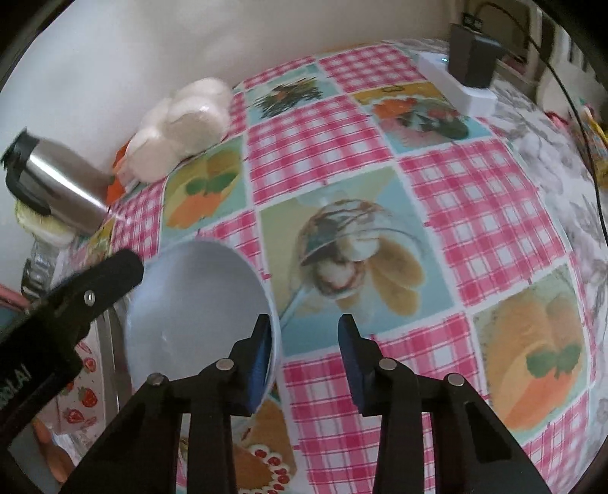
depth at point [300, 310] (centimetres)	15.1
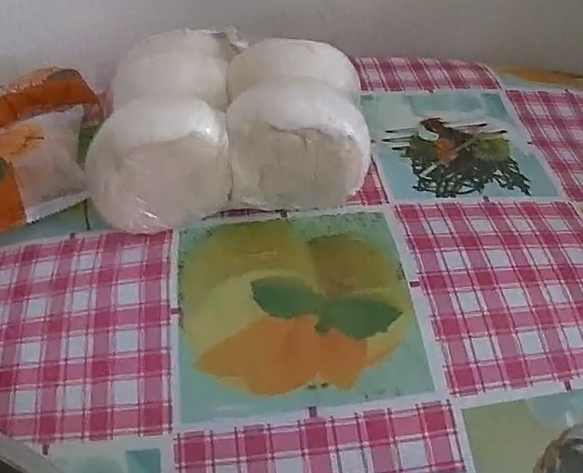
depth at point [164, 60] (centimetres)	28.4
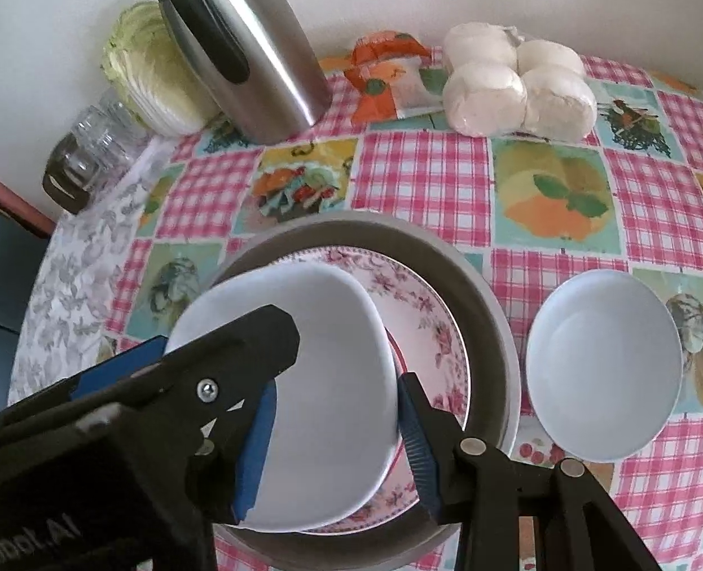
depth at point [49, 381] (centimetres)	35.9
